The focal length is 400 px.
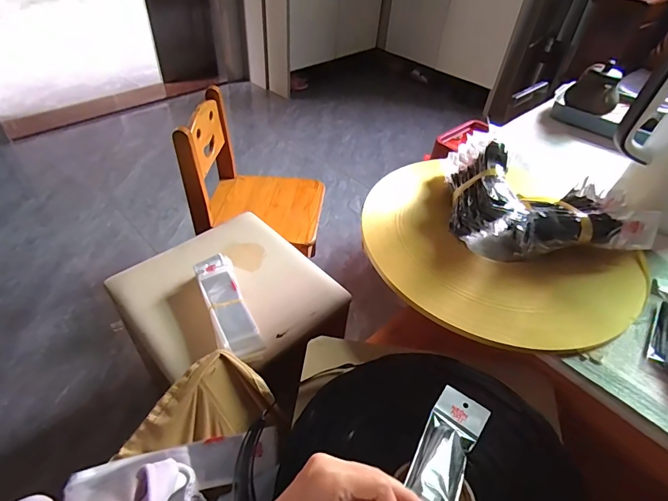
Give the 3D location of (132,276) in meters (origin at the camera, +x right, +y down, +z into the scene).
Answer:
(-0.372, 0.047, 0.721)

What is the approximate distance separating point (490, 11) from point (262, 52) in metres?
1.202

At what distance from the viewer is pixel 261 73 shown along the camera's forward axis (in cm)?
229.2

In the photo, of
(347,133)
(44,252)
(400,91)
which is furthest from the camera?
(400,91)

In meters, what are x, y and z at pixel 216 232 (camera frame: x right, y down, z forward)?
(-0.246, -0.038, 0.820)

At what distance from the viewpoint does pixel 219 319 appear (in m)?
0.635

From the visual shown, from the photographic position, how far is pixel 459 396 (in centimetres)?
42.8

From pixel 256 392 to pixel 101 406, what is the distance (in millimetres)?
659

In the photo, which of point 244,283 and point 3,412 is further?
point 3,412

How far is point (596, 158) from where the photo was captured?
0.780 m

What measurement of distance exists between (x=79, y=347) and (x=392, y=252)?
35.07 inches

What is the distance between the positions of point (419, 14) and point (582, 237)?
6.911 feet

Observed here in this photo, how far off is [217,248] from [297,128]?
137.8 centimetres

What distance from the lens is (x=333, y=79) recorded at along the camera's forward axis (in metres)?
2.327

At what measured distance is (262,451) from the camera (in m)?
0.460

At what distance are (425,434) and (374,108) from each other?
2099 mm

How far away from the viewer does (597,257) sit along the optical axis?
56.0cm

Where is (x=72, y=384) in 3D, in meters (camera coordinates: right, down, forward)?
(-0.627, 0.319, 0.934)

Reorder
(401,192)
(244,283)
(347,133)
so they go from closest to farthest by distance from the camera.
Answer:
(401,192)
(244,283)
(347,133)

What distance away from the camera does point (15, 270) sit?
113.4cm

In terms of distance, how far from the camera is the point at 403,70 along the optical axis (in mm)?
2430

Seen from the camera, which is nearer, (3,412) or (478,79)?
(3,412)

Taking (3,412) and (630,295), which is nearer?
(630,295)
